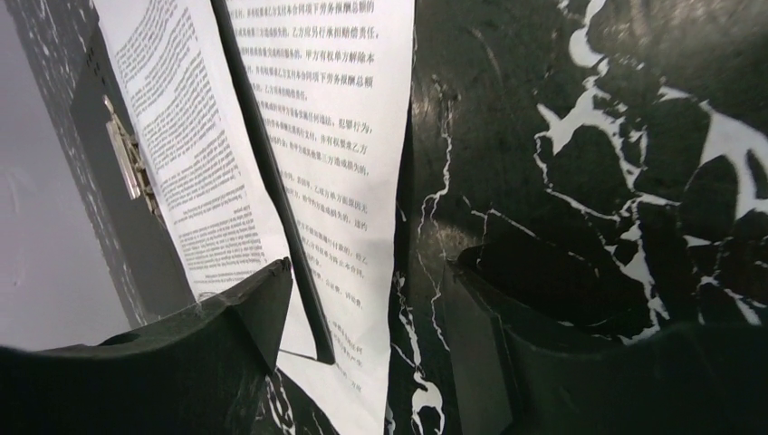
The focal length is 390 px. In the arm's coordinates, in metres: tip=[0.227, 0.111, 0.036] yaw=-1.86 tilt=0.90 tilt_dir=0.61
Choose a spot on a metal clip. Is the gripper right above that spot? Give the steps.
Metal clip: pixel (123, 140)
Where the gripper would land: (406, 248)
Error right in the image ~ -0.310 m
Error up in the image ~ 0.013 m
Image right, in the arm's axes = (cos(yaw), sin(yaw)) = (cos(-1.86), sin(-1.86)) = (-0.285, -0.958)
Image up, in the arm's axes = (-sin(yaw), cos(yaw)) = (0.958, -0.285)
Move = error right * image right + error up * image up = -0.310 * (-0.285, -0.958) + 0.013 * (0.958, -0.285) = (0.101, 0.293) m
New position = tip + move = (0.227, 0.111) + (0.101, 0.293) = (0.328, 0.404) m
Distance to move = sqrt(0.101**2 + 0.293**2) = 0.310 m
Lined up (within 0.02 m)? 0.310 >= 0.02, so no
